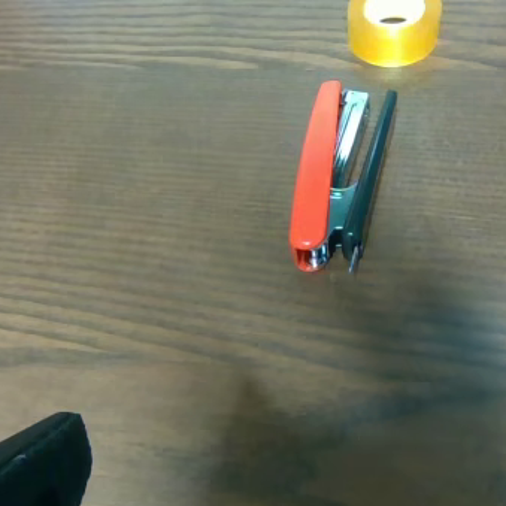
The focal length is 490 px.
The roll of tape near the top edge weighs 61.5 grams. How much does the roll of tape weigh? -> The roll of tape weighs 61.5 grams.
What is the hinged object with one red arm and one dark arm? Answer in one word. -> Stapler
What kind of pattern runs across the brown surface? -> Wavy wood grain lines
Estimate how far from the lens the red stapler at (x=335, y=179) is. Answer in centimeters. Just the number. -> 21.3
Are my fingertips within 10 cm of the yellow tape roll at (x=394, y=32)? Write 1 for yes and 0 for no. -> 0
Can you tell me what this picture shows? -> A red and dark stapler and a roll of yellow tape are on a brown wooden surface, with part of a black object at the lower left edge.
